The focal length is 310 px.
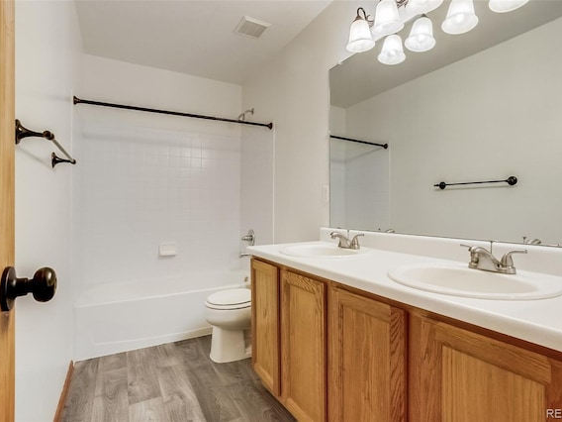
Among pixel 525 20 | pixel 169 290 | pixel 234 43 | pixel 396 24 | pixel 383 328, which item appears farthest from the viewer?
pixel 169 290

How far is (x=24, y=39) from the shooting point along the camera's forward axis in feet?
3.24

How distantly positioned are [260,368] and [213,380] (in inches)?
14.9

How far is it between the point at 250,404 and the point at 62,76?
6.62 feet

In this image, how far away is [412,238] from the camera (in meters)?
1.45

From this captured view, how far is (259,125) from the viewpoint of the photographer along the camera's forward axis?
274 centimetres

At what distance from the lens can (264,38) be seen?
94.8 inches

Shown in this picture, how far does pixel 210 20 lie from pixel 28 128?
5.27 ft

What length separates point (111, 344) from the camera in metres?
2.28

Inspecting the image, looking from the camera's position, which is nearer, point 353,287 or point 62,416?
point 353,287

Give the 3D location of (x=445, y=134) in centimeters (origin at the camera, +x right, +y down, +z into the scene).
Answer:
(76, -35, 137)

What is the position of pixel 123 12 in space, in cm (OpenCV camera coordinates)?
(-107, -135, 213)

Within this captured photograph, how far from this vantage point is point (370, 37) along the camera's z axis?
1615 mm

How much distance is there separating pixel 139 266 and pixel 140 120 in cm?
140

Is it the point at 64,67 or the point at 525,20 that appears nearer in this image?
the point at 525,20

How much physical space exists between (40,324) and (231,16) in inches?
82.3

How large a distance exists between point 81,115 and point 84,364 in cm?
195

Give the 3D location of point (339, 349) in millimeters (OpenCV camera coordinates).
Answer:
(217, 503, 1108)

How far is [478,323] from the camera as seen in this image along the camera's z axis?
668 millimetres

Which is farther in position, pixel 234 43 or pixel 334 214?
pixel 234 43

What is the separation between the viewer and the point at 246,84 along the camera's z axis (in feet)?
10.7

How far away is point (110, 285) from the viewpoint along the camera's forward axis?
2.81 metres

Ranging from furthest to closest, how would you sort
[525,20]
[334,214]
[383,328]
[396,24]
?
[334,214] > [396,24] > [525,20] > [383,328]
